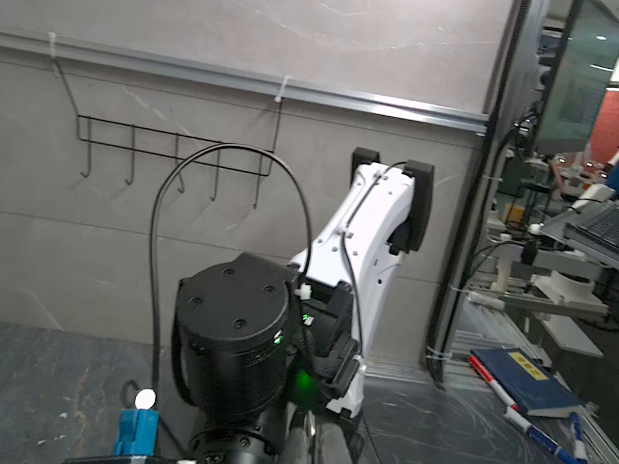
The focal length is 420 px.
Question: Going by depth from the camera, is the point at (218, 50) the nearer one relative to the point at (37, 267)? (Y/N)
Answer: Y

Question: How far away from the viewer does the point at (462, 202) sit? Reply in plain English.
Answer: 0.775 metres, roughly.

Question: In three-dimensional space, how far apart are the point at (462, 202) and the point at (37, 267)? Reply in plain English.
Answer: roughly 0.820 metres

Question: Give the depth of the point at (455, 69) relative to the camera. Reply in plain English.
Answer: Roughly 0.705 metres from the viewpoint.

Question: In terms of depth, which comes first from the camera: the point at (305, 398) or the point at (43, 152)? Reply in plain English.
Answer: The closer one is the point at (305, 398).

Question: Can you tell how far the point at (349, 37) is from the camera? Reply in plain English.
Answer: It's about 0.690 metres away.

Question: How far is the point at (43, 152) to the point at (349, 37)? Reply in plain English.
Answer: ~0.571 metres

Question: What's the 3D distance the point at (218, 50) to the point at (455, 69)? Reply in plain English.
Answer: Somewhere around 0.402 metres.

